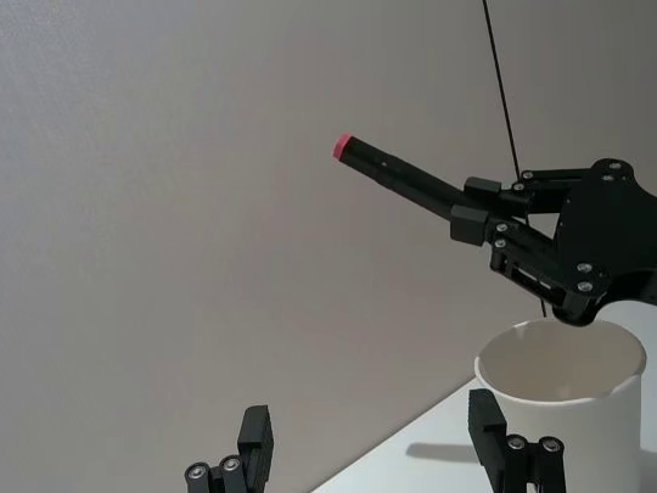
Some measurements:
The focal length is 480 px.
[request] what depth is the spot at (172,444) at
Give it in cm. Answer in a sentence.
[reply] Looking through the camera, the spot at (172,444) is about 32.8 cm away.
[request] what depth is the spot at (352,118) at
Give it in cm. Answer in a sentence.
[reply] Looking through the camera, the spot at (352,118) is about 37.0 cm away.
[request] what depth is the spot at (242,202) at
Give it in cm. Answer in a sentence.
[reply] Looking through the camera, the spot at (242,202) is about 33.6 cm away.
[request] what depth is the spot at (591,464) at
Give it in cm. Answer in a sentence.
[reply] Looking through the camera, the spot at (591,464) is about 23.7 cm away.
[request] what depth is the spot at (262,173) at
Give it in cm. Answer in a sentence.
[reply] Looking through the camera, the spot at (262,173) is about 34.1 cm away.
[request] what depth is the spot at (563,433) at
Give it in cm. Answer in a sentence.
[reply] Looking through the camera, the spot at (563,433) is about 23.0 cm away.
